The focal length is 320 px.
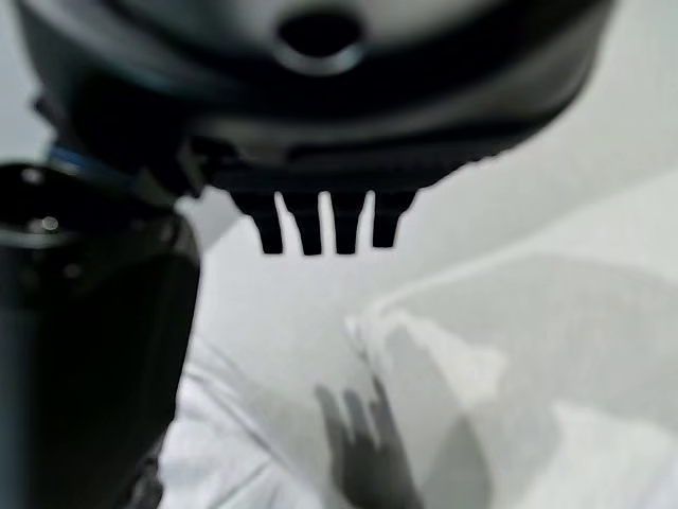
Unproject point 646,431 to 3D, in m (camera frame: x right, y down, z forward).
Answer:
(0.135, 0.072, 0.138)

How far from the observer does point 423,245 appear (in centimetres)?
36.1

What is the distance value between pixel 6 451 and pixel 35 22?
0.234ft

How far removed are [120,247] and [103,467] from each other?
0.048 meters

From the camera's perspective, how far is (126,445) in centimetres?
7.1

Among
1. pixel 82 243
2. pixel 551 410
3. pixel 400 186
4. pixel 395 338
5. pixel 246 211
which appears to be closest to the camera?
pixel 82 243

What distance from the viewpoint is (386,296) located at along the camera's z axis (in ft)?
1.159

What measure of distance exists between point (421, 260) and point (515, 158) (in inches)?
6.44

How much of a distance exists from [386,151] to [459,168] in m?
0.022

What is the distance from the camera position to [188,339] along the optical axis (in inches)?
3.28

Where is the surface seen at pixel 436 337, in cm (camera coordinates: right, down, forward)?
(8.3, 6.1, 26.9)

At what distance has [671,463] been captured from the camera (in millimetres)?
124

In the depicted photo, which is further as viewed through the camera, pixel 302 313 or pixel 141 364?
pixel 302 313

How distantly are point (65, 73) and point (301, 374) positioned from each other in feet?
0.970

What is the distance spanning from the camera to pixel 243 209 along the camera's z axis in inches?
4.18

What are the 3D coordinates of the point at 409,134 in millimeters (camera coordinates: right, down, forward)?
(13, -25, 61)

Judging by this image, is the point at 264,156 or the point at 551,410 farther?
the point at 551,410

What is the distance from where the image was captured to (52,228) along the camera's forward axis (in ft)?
0.168

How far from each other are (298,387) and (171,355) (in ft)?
0.787

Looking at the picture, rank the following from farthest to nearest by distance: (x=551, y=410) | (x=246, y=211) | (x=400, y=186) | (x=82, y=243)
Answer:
1. (x=551, y=410)
2. (x=246, y=211)
3. (x=400, y=186)
4. (x=82, y=243)

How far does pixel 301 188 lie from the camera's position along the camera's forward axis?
0.079 meters

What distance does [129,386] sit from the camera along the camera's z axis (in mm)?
68

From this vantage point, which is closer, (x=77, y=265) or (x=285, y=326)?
(x=77, y=265)
